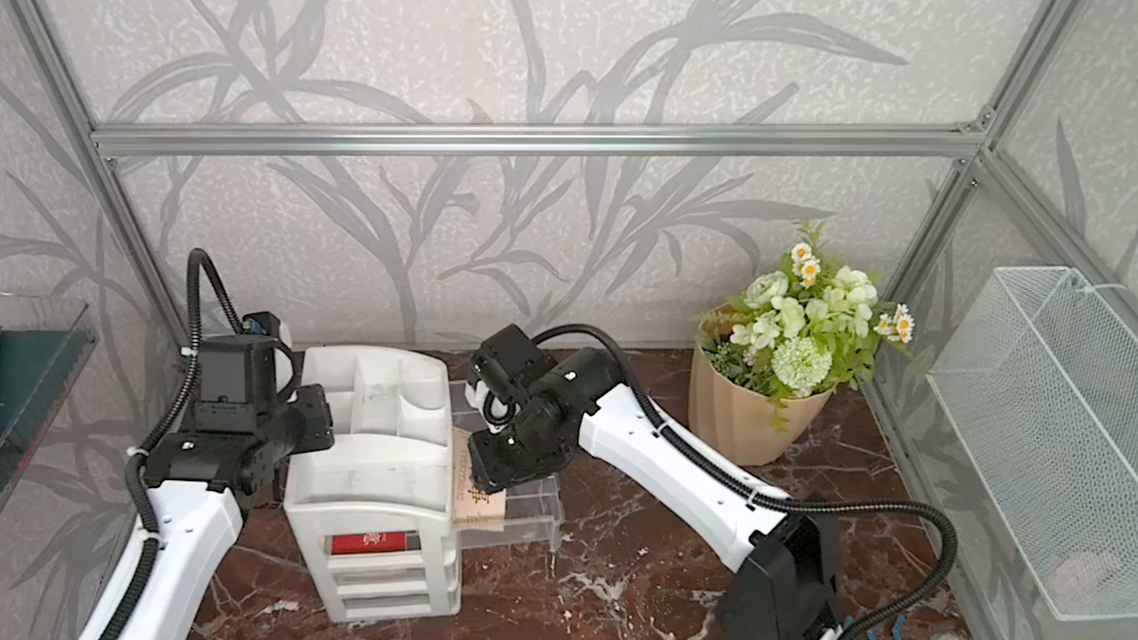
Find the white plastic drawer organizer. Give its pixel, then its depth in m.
(372, 509), 0.742 m
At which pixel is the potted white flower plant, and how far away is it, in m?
(800, 331), 0.848 m
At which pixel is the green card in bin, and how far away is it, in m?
(7, 391), 0.749 m
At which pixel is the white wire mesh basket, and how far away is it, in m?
(1136, 503), 0.618 m
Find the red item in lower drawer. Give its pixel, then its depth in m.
(357, 543), 0.905 m
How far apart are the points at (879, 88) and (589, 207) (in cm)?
40.2
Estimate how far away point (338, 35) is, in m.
0.878
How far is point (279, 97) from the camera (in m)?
0.937
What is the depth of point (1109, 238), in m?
0.802
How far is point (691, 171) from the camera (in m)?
1.026
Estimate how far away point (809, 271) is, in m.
0.862
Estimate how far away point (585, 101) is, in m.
0.946
